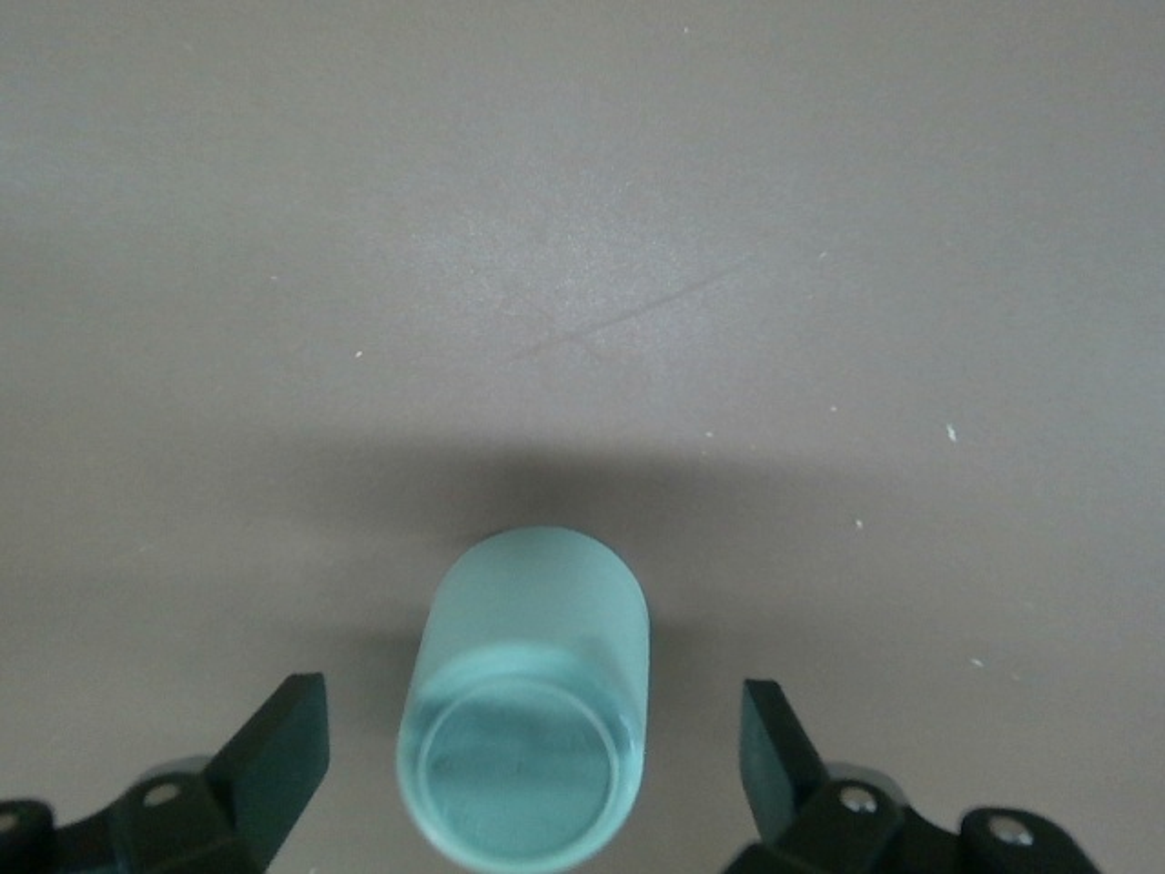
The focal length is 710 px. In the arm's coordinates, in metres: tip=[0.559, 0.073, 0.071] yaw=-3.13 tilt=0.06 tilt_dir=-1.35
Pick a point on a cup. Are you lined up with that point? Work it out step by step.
Cup: pixel (528, 701)
Going straight down, the gripper lands at: (540, 696)
Offset right in the image ≈ -0.002 m
Offset up in the image ≈ 0.005 m
Image right, in the arm's axes = (cos(yaw), sin(yaw)) = (cos(-3.13), sin(-3.13)) = (-1.000, -0.012)
Image up, in the arm's axes = (-sin(yaw), cos(yaw)) = (0.012, -1.000)
Move = offset right × image right + offset up × image up = -0.002 × (-1.000, -0.012) + 0.005 × (0.012, -1.000) = (0.002, -0.005) m
New position = tip + move = (0.559, 0.073) + (0.002, -0.005) = (0.561, 0.068) m
Distance to move = √(0.002² + (-0.005)²) = 0.005 m
Lined up (within 0.02 m)? 0.005 < 0.02, so yes
